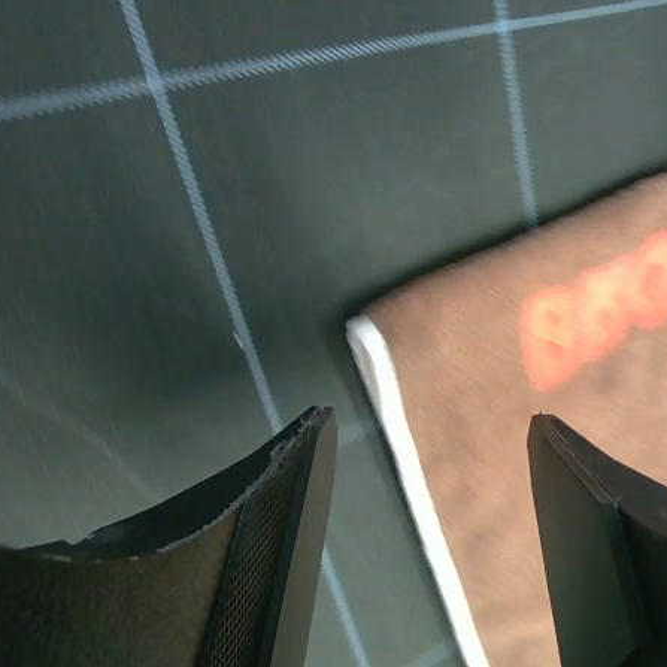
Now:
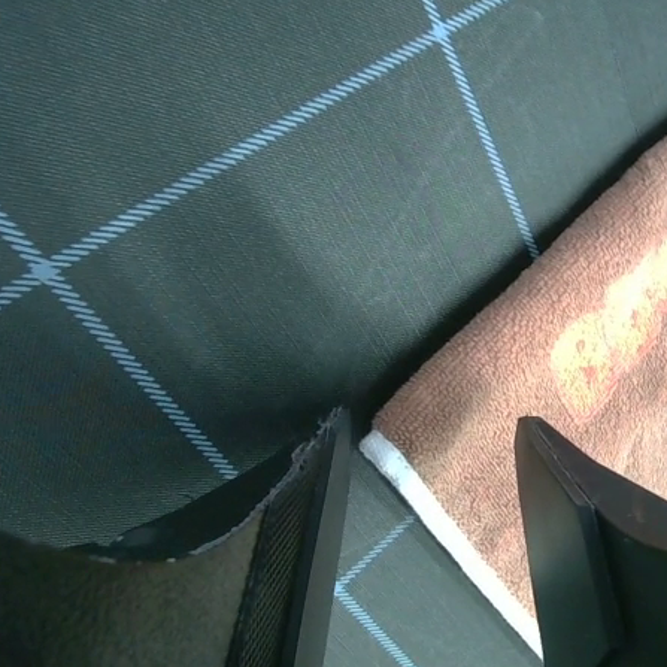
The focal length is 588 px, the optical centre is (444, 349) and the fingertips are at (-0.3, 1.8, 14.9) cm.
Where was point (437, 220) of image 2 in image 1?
[461, 170]
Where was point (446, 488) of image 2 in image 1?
[412, 400]
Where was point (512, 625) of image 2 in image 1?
[433, 564]
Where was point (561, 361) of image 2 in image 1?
[532, 325]
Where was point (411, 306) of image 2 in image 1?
[419, 231]
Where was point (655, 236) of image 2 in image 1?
[636, 247]
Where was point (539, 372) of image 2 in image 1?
[513, 325]
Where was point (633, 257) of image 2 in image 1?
[613, 255]
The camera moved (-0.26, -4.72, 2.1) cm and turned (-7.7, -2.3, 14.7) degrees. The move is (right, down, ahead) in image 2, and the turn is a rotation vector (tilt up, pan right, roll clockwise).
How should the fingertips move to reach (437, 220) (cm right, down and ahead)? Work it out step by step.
In image 1: (461, 170)
Lens distortion: small
Corrected for the turn = (461, 170) rotated by (7.7, 2.3, -14.7) degrees = (427, 79)
Parallax in y = 79 − 220 = -141 px
Pixels from centre = 79 − 349 = -270 px
Depth = (focal length × move down − pixels from centre × move ahead) ÷ parallax = (588 × (-4.72) − (-270) × 2.1) ÷ (-141) = (-2775.36 − (-567)) ÷ (-141) = -2208.36 ÷ (-141) = 15.7 cm
Right of the camera = (x − centre x) × depth ÷ focal length = (437 − 444) × 15.7 ÷ 588 = -0.2 cm
Down from the camera = (y − centre y) × depth ÷ focal length = (220 − 349) × 15.7 ÷ 588 = -3.4 cm
From the fingertips = (right, down, depth) − fingertips = (-0.2, -3.4, 15.7) − (-0.3, 1.8, 14.9) = (0.1, -5.2, 0.8) cm
If I closed now, would that point be between the fingertips? no
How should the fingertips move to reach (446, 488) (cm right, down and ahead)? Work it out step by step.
In image 1: (412, 400)
Lens distortion: small
Corrected for the turn = (412, 400) rotated by (7.7, 2.3, -14.7) degrees = (439, 325)
Parallax in y = 325 − 488 = -163 px
Pixels from centre = 325 − 349 = -24 px
Depth = (focal length × move down − pixels from centre × move ahead) ÷ parallax = (588 × (-4.72) − (-24) × 2.1) ÷ (-163) = (-2775.36 − (-50.4)) ÷ (-163) = -2724.96 ÷ (-163) = 16.7 cm
Right of the camera = (x − centre x) × depth ÷ focal length = (446 − 444) × 16.7 ÷ 588 = 0.1 cm
Down from the camera = (y − centre y) × depth ÷ focal length = (488 − 349) × 16.7 ÷ 588 = 3.9 cm
From the fingertips = (right, down, depth) − fingertips = (0.1, 3.9, 16.7) − (-0.3, 1.8, 14.9) = (0.4, 2.1, 1.8) cm
If I closed now, would that point be between the fingertips? no
